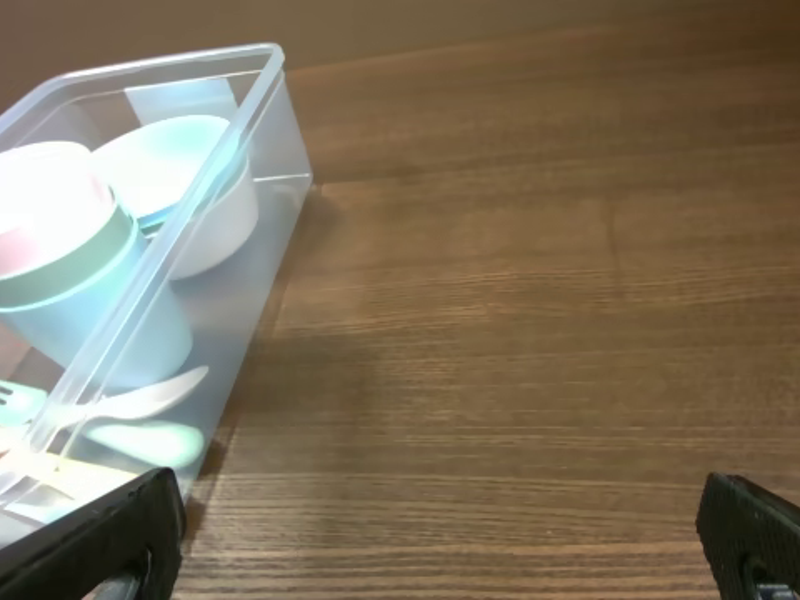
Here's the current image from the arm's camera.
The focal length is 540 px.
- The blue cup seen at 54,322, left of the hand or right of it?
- left
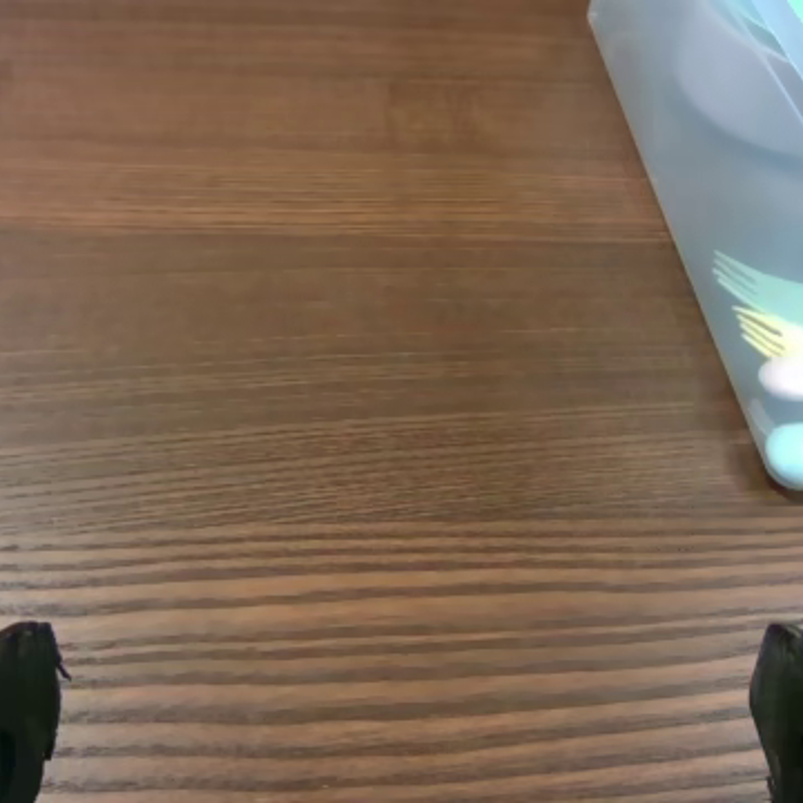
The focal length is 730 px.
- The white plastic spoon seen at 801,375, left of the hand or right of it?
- right
